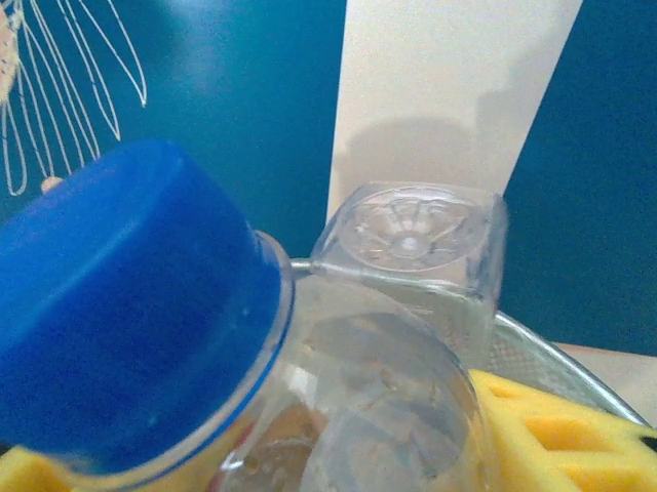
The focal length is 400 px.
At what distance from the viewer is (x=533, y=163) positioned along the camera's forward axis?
26.8 cm

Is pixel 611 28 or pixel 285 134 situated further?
pixel 285 134

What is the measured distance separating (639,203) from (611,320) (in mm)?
122

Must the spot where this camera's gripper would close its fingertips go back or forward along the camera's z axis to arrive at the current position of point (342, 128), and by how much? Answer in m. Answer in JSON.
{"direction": "forward", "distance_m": 0.177}

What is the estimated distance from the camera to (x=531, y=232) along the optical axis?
0.987ft

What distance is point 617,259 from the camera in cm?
30.5

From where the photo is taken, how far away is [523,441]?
62mm

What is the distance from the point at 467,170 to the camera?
0.28m

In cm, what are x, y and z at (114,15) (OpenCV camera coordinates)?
(-13.0, -14.2, 24.6)

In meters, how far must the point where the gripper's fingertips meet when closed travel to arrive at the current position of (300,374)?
0.03

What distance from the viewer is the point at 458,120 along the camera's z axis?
0.26 m

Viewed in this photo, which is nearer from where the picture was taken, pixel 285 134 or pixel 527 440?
pixel 527 440

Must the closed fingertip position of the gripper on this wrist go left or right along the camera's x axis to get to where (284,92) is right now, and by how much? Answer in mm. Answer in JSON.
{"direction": "left", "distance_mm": 28}

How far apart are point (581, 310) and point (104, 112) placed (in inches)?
16.17

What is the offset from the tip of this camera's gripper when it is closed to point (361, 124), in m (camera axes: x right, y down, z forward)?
(0.022, -0.114, 0.173)

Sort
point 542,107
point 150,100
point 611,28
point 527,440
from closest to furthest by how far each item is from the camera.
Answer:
point 527,440 < point 611,28 < point 542,107 < point 150,100

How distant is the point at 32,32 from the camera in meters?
0.26

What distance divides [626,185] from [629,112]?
2.06 inches

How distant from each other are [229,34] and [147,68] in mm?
63

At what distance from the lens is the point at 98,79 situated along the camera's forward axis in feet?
0.89

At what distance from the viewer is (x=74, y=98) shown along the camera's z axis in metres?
0.28

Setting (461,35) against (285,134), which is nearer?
(461,35)

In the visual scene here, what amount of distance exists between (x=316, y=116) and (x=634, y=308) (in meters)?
0.30

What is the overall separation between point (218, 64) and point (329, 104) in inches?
2.95

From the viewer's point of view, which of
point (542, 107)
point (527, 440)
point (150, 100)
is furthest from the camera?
point (150, 100)

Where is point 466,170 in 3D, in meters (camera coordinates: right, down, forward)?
(0.096, -0.052, 0.277)

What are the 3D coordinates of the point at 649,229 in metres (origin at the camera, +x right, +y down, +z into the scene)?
(0.231, -0.012, 0.286)
